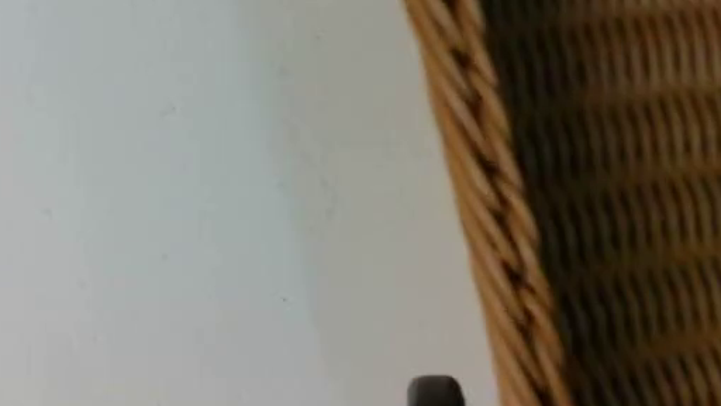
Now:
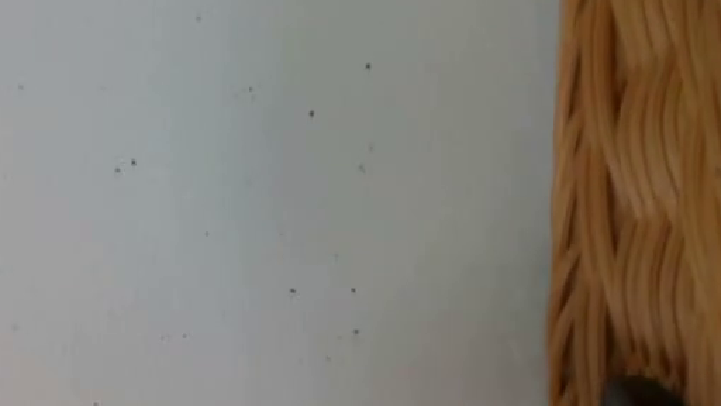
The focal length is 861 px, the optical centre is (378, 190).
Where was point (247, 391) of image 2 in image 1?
[252, 239]
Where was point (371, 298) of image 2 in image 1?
[328, 180]
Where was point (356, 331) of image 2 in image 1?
[321, 201]
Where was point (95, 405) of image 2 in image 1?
[159, 247]
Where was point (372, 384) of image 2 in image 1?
[334, 234]
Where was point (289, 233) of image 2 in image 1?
[272, 141]
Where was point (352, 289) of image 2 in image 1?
[316, 175]
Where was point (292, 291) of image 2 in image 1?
[276, 177]
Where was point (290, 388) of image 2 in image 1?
[280, 237]
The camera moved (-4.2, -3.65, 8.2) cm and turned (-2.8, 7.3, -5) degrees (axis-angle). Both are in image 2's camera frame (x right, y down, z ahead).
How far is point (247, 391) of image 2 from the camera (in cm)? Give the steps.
In image 1: (252, 239)
Lens distortion: small
Corrected for the turn = (252, 239) rotated by (2.8, -7.3, 5) degrees = (135, 181)
Shift in y = 181 − 391 = -210 px
Pixels from centre = 181 − 190 = -9 px
Depth = (focal length × move down − pixels from centre × move ahead) ÷ shift = (861 × (-3.65) − (-9) × 8.2) ÷ (-210) = (-3142.65 − (-73.8)) ÷ (-210) = -3068.85 ÷ (-210) = 14.6 cm
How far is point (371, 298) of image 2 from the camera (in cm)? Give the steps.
In image 1: (328, 180)
Lens distortion: small
Corrected for the turn = (328, 180) rotated by (2.8, -7.3, 5) degrees = (219, 128)
Shift in y = 128 − 298 = -170 px
Pixels from centre = 128 − 190 = -62 px
Depth = (focal length × move down − pixels from centre × move ahead) ÷ shift = (861 × (-3.65) − (-62) × 8.2) ÷ (-170) = (-3142.65 − (-508.4)) ÷ (-170) = -2634.25 ÷ (-170) = 15.5 cm
